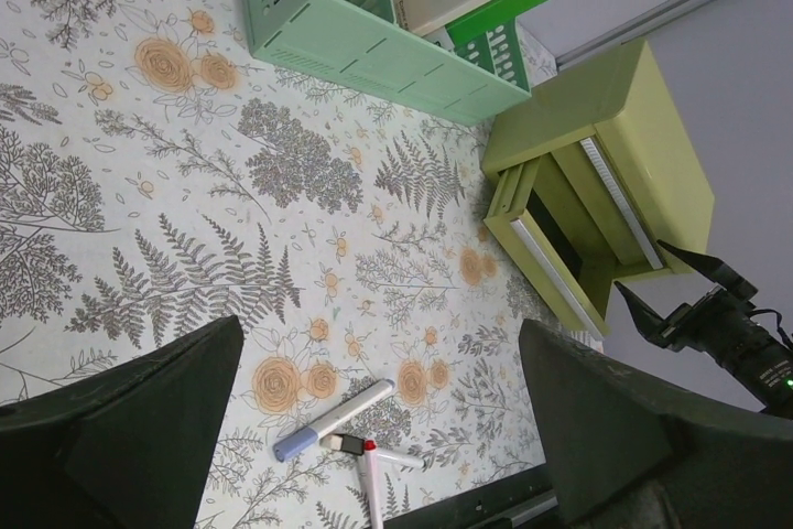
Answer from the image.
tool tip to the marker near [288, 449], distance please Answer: 215 mm.
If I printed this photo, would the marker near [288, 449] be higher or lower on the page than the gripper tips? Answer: Lower.
